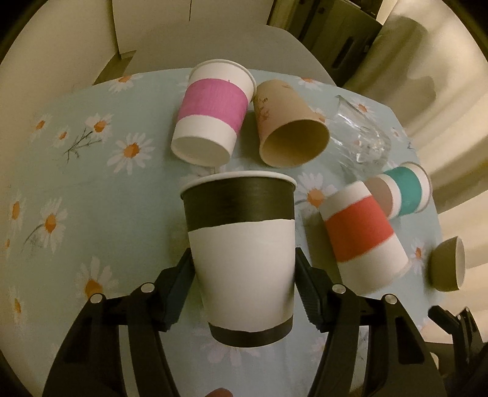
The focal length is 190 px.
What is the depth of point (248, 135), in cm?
20.2
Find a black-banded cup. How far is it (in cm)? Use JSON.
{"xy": [241, 214], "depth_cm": 8.5}
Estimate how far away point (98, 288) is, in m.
0.120
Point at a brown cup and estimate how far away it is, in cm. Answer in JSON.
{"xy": [293, 135], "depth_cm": 18.5}
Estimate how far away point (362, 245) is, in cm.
12.7
